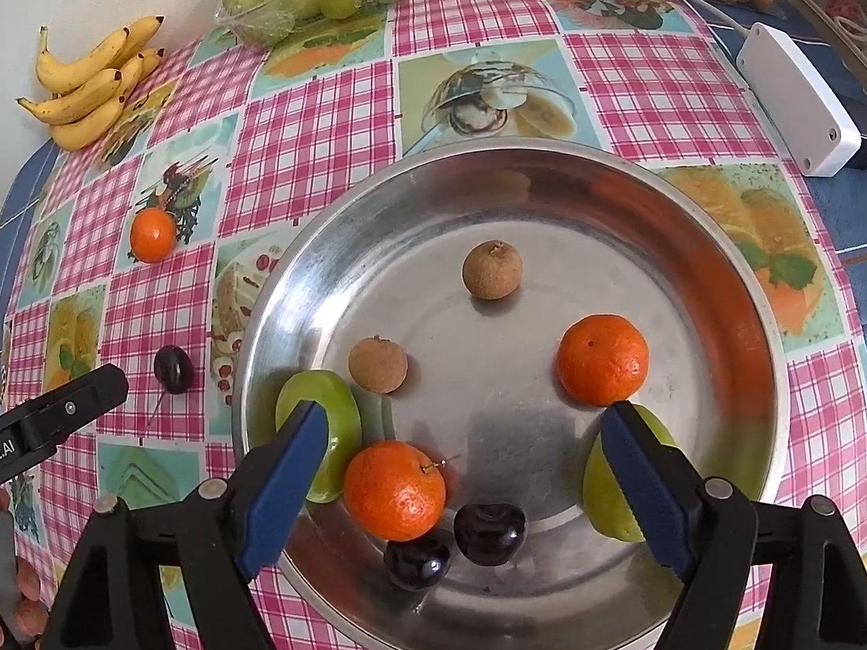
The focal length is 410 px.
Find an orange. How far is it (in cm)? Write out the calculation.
Pixel: (601, 357)
Edge pixels: (601, 314), (601, 406)
Size in the image = 406 - 314 = 92 px
Real size ≈ 3.5 cm
Depth = focal length · real size / size in the image = 410 · 3.5 / 92 = 15.6 cm
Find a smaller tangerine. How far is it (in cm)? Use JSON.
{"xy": [152, 238], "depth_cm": 20.6}
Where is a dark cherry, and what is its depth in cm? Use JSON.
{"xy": [491, 531], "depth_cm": 13.4}
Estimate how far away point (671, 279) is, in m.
0.171
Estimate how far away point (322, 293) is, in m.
0.184
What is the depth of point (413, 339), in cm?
18.6
